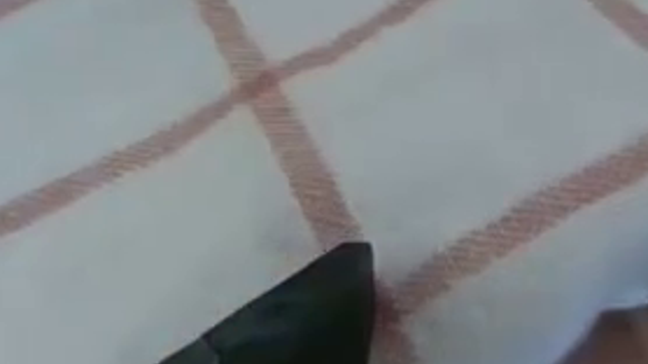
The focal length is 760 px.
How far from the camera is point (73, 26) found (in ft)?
0.593

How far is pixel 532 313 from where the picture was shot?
4.80 inches

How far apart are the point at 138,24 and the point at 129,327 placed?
0.226 feet

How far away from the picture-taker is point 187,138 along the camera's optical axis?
0.157 metres

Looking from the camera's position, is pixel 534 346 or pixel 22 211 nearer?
pixel 534 346

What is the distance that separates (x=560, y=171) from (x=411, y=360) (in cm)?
4.0

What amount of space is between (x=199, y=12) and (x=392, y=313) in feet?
0.275

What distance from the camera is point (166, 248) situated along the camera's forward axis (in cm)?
14.7

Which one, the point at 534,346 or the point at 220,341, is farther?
the point at 534,346

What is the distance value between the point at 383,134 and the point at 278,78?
0.028 m

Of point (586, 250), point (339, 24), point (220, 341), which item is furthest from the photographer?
point (339, 24)

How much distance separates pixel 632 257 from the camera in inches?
4.80

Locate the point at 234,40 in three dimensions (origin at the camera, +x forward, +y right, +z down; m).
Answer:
(0.165, -0.018, -0.030)

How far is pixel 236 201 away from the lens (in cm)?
14.6

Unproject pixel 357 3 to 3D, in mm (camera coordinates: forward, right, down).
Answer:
(159, 7, -37)

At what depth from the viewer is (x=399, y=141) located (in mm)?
140

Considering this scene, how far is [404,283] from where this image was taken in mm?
125

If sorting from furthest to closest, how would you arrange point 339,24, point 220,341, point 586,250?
point 339,24, point 586,250, point 220,341

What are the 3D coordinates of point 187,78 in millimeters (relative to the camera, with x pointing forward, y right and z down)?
(164, -27, -22)

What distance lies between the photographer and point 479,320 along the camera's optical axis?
122 mm

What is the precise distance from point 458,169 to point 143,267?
0.197 ft

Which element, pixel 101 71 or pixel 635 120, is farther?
pixel 101 71

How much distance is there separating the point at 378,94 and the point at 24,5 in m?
0.092
